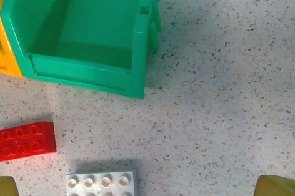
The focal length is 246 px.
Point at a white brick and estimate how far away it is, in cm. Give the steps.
Position in the image: (102, 190)
Endpoints: (66, 192), (137, 189)
Span in the image = sqrt((137 - 66)**2 + (192 - 189)**2) = 71 px
Actual span ~ 6.5 cm
Depth = focal length * actual span / span in the image = 246 * 6.5 / 71 = 22.5 cm
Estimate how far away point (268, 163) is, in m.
0.21
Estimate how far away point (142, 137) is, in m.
0.24
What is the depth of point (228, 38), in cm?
23.4
